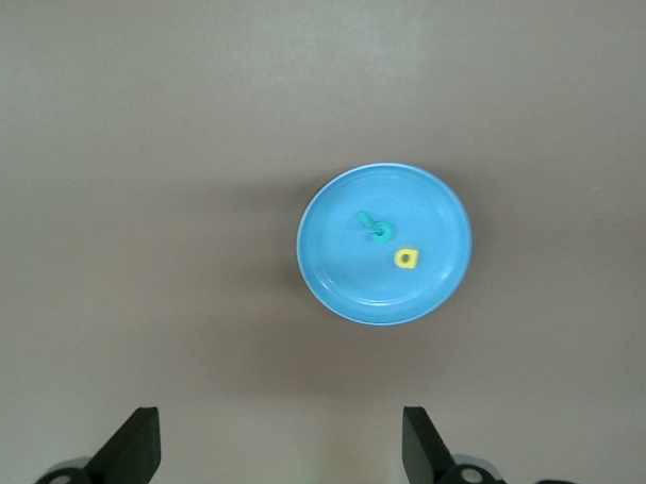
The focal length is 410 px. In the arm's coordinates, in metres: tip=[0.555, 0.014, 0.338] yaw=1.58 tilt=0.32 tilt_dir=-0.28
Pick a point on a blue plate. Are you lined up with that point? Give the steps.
Blue plate: pixel (384, 239)
Spot straight below the gripper: (325, 203)
Offset right in the picture ≈ 0.069 m
Offset up in the picture ≈ -0.045 m
Picture right, in the arm's axes = (cos(yaw), sin(yaw)) = (cos(1.58), sin(1.58)) = (-0.009, 1.000)
Picture up, in the arm's axes = (-sin(yaw), cos(yaw)) = (-1.000, -0.009)
Move = offset right * picture right + offset up * picture up = 0.069 * (-0.009, 1.000) + (-0.045) * (-1.000, -0.009) = (0.044, 0.069) m
New position = tip + move = (0.555, 0.014) + (0.044, 0.069) = (0.599, 0.083) m
Distance to move = sqrt(0.044^2 + 0.069^2) = 0.082 m
Lined up (within 0.02 m)? 0.082 >= 0.02, so no
